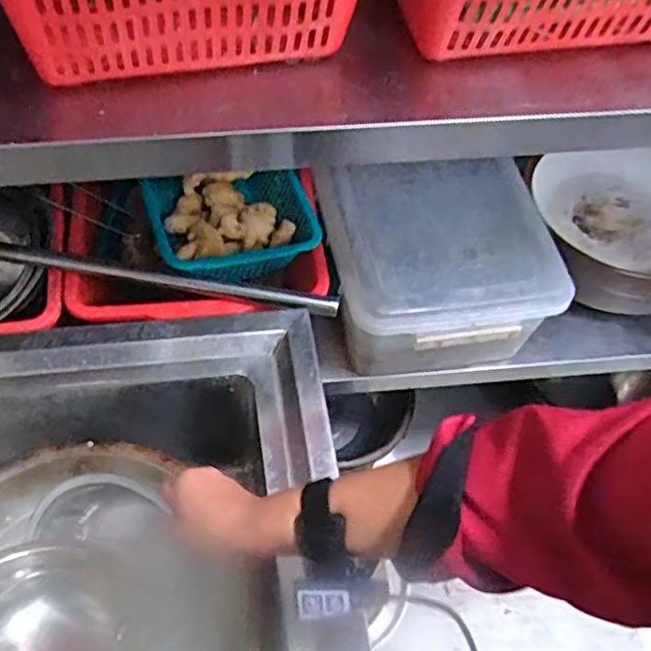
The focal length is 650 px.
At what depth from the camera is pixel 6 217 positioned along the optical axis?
2.802 ft

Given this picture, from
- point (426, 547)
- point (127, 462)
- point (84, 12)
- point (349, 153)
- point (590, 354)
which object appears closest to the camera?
point (426, 547)

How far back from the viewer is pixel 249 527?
462mm

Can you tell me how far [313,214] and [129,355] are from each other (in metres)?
0.33

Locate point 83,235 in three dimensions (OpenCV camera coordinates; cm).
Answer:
(-34.3, -12.6, 91.0)

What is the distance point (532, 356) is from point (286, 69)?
0.62m

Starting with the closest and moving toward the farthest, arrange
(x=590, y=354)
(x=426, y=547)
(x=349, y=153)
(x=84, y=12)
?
(x=426, y=547) → (x=84, y=12) → (x=349, y=153) → (x=590, y=354)

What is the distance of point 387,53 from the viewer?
2.165ft

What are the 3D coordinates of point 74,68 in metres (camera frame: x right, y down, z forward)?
(-0.217, -0.219, 0.570)

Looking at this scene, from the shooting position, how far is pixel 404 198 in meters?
0.95

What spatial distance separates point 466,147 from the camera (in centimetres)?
65.9

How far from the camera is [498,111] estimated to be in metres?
0.63

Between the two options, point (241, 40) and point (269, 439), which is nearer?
point (241, 40)

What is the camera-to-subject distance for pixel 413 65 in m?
0.67

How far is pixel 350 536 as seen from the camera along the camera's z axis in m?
0.44

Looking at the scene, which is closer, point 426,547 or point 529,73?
point 426,547

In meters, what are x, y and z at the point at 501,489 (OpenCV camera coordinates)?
(0.106, 0.101, 0.402)

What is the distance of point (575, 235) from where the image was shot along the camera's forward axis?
3.633 ft

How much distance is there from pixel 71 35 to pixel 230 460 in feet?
2.03

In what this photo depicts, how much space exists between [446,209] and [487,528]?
2.047ft

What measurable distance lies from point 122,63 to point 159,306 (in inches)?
12.70

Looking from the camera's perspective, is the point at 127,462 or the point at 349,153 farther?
the point at 127,462

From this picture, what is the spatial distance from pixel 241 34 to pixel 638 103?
35.8 centimetres
